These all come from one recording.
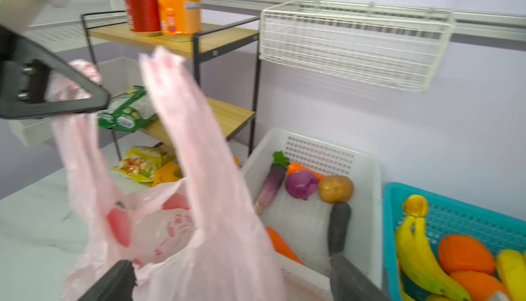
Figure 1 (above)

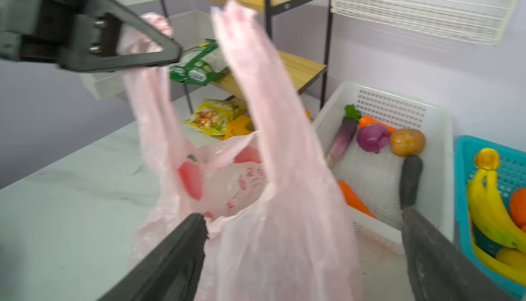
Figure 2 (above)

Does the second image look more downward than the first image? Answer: Yes
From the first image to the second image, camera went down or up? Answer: Down
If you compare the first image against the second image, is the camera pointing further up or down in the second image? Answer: Down
